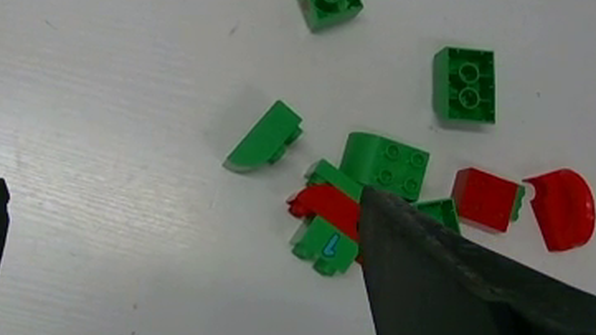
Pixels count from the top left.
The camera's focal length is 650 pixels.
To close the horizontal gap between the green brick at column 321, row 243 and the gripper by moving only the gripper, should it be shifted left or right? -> right
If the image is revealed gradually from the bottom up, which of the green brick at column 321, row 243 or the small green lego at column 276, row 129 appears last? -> the small green lego
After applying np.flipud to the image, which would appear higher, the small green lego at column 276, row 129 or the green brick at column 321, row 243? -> the green brick
